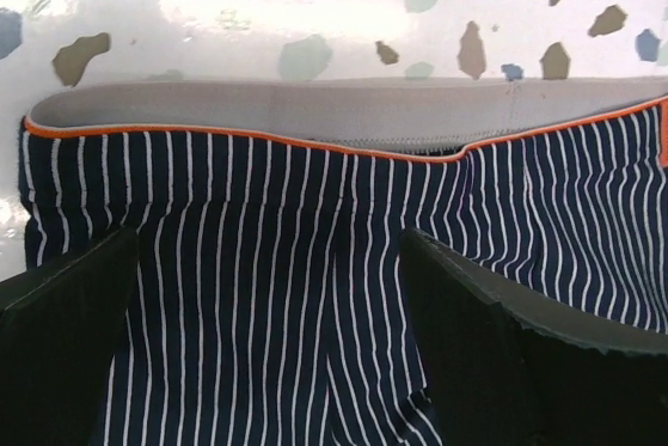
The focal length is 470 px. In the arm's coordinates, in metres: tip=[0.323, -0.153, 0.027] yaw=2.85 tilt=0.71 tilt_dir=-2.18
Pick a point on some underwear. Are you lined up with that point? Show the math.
Underwear: pixel (268, 197)
Spot straight below the gripper: (259, 228)
Offset right in the image ≈ 0.003 m
Offset up in the image ≈ 0.011 m
Image right, in the arm's axes = (cos(yaw), sin(yaw)) = (cos(2.85), sin(2.85)) = (-0.958, 0.287)
Image up, in the arm's axes = (-sin(yaw), cos(yaw)) = (-0.287, -0.958)
Move = offset right × image right + offset up × image up = 0.003 × (-0.958, 0.287) + 0.011 × (-0.287, -0.958) = (-0.006, -0.010) m
New position = tip + move = (0.323, -0.153) + (-0.006, -0.010) = (0.317, -0.163) m
Distance to move = √((-0.006)² + (-0.010)²) = 0.012 m
Lined up (within 0.02 m)? 0.012 < 0.02, so yes
